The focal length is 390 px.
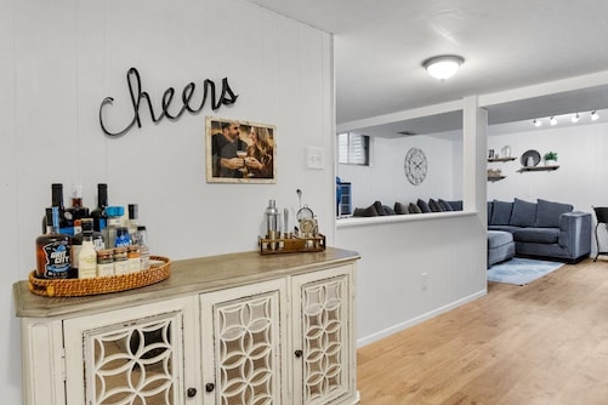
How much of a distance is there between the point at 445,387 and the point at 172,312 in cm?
165

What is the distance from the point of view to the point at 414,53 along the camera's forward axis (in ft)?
9.18

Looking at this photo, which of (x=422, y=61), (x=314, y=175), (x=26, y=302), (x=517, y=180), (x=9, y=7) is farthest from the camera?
(x=517, y=180)

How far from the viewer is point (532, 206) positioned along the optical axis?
6.46m

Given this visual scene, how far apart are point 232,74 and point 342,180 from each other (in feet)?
15.1

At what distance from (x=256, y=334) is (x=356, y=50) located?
208 centimetres

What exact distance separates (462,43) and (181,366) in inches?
99.0

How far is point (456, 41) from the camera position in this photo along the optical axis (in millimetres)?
2545

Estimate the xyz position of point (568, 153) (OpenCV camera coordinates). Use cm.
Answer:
(457, -85, 639)

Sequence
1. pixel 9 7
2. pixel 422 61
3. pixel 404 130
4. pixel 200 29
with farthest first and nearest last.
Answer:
pixel 404 130 → pixel 422 61 → pixel 200 29 → pixel 9 7

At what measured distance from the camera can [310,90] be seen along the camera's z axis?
7.61ft

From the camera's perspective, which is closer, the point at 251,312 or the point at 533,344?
the point at 251,312

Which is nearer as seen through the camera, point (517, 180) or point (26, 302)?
point (26, 302)

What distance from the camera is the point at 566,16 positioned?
214cm

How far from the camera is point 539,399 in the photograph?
2025 millimetres

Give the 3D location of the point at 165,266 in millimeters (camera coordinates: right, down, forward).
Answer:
(-508, 236, 1496)

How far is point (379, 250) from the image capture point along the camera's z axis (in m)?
2.92

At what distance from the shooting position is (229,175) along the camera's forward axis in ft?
6.52

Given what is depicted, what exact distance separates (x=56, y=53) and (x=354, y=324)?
1701 millimetres

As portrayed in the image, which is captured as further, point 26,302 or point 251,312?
point 251,312

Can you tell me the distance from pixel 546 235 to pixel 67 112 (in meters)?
6.28

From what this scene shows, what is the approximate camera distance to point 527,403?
6.55 feet

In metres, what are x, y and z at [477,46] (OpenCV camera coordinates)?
(1.21, -1.08, 2.61)
